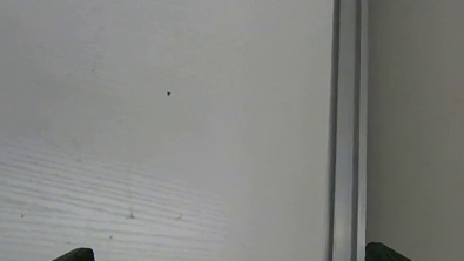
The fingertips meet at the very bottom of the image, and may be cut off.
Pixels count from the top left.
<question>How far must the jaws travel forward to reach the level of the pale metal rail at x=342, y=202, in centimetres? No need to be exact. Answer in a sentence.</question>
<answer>The along-axis distance from the fingertips to the pale metal rail at x=342, y=202 works out to 21 cm.</answer>
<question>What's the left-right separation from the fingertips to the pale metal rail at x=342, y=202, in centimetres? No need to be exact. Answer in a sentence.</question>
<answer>In the left-right direction, the pale metal rail at x=342, y=202 is displaced from the claw by 10 cm to the right.</answer>
